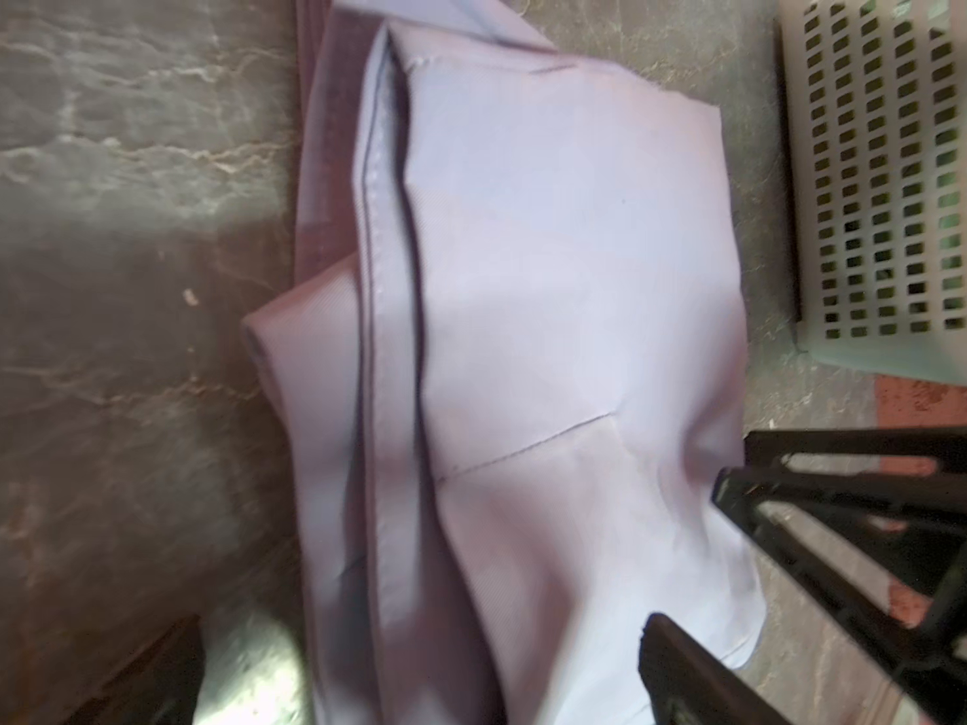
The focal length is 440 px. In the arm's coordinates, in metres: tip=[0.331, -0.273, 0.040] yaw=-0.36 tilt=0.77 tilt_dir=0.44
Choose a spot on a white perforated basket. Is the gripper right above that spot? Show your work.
White perforated basket: at (899, 169)
Where the gripper would land: (380, 617)
Error right in the image ≈ 0.316 m
Error up in the image ≈ 0.177 m
Image right, in the arm's axes = (cos(yaw), sin(yaw)) = (cos(-0.36), sin(-0.36)) = (0.936, -0.352)
Image up, in the arm's axes = (-sin(yaw), cos(yaw)) = (0.352, 0.936)
Move = error right × image right + error up × image up = 0.316 × (0.936, -0.352) + 0.177 × (0.352, 0.936) = (0.358, 0.054) m
New position = tip + move = (0.331, -0.273) + (0.358, 0.054) = (0.689, -0.219) m
Length of the move = √(0.358² + 0.054²) = 0.362 m
Lined up (within 0.02 m)? 0.362 ≥ 0.02, so no
